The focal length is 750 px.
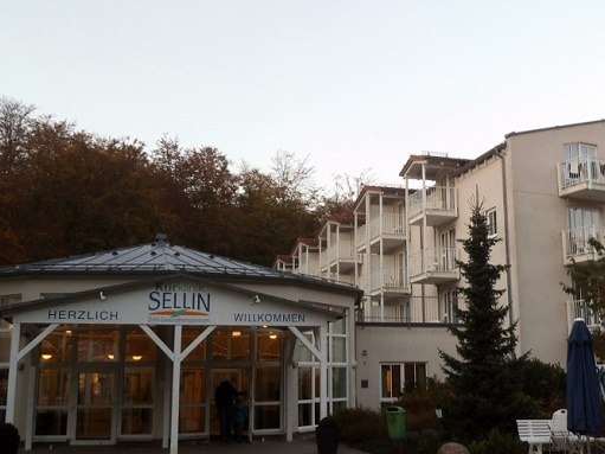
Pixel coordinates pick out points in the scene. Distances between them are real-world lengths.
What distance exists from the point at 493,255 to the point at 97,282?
15.4 meters

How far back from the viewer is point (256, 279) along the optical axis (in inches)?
772

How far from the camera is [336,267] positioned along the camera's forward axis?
42685 mm

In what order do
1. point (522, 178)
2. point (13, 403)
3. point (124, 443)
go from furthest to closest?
point (522, 178), point (124, 443), point (13, 403)

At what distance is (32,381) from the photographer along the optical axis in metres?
19.0

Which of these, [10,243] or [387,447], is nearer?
[387,447]

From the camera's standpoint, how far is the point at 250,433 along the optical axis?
2047 cm

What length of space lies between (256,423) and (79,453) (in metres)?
5.10

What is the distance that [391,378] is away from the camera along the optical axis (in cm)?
2632

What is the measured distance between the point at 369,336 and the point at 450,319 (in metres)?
4.97

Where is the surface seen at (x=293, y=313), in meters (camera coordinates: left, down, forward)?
(0.21, 2.05, 17.86)

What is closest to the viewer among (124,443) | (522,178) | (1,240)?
(124,443)

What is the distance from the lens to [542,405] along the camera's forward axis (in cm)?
2007

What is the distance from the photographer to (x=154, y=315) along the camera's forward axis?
55.1 feet

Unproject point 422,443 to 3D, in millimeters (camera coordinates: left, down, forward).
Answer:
(-2680, 4846, 16632)

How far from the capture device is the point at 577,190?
28144 mm

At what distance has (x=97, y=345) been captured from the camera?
2034 centimetres

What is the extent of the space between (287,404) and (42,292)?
23.5 ft

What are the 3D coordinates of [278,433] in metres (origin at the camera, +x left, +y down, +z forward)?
(0.64, 5.76, 21.04)

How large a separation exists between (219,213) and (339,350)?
2218 cm

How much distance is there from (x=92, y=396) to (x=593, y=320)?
17659 millimetres

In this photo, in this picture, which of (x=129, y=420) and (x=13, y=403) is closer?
(x=13, y=403)

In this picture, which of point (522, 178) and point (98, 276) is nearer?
point (98, 276)
